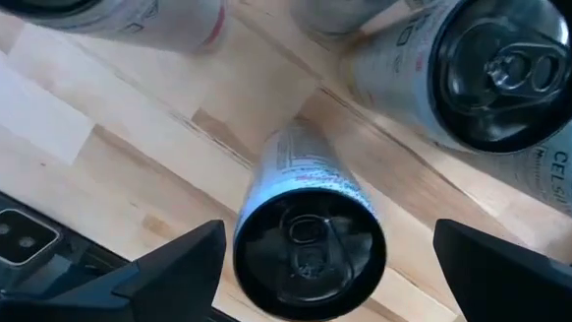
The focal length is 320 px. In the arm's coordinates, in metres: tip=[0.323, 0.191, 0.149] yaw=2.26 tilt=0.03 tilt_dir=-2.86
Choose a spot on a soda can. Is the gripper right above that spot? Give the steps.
Soda can: pixel (172, 25)
Where the gripper would land: (333, 226)
Error right in the image: about -0.065 m
Error up in the image: about 0.070 m
Image right, in the arm's axes = (cos(yaw), sin(yaw)) = (cos(2.26), sin(2.26)) = (-0.636, 0.772)
Image up, in the arm's axes = (-sin(yaw), cos(yaw)) = (-0.772, -0.636)
Move = error right * image right + error up * image up = -0.065 * (-0.636, 0.772) + 0.070 * (-0.772, -0.636) = (-0.013, -0.095) m
Goal = tip + move = (0.323, 0.191) + (-0.013, -0.095) = (0.310, 0.096) m
Length of the move = sqrt((-0.013)^2 + (-0.095)^2) = 0.096 m
Lined up (within 0.02 m)? 0.096 >= 0.02, so no
